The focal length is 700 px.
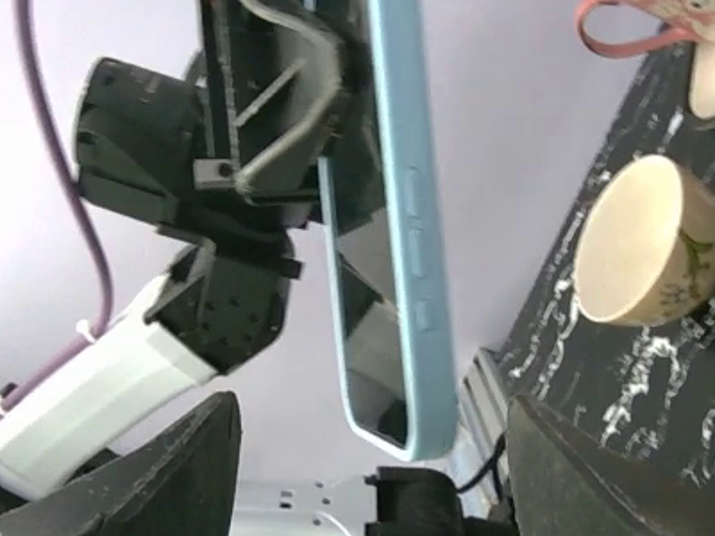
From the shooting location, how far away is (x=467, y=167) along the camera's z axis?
73.5cm

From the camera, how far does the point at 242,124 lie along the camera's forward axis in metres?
0.25

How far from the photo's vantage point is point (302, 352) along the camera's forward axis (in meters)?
0.81

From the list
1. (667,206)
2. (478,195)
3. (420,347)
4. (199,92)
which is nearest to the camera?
(420,347)

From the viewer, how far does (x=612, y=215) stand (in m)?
0.51

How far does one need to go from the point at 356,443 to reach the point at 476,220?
12.41 inches

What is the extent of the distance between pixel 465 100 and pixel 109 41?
1.136 feet

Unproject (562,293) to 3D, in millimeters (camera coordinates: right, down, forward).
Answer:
(198, 25, 670)

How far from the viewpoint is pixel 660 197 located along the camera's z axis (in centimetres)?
47.4

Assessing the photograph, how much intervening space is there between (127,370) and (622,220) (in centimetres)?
35.2

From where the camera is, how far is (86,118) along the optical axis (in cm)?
33.1

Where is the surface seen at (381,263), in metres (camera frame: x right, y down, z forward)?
(0.006, -0.001, 0.174)

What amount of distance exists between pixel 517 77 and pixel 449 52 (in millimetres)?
73

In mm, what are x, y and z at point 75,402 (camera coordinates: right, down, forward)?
(-169, 81, 421)

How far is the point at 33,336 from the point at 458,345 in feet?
1.59

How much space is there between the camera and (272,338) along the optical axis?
0.40 m

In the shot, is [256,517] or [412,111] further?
[256,517]

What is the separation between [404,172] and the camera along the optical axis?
0.529 feet

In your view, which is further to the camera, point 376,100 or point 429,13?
point 429,13

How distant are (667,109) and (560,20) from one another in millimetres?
157

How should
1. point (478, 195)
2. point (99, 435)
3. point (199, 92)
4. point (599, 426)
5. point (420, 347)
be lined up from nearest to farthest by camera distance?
point (420, 347) < point (199, 92) < point (99, 435) < point (599, 426) < point (478, 195)

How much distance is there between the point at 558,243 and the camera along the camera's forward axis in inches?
27.94

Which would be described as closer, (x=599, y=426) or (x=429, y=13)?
(x=599, y=426)
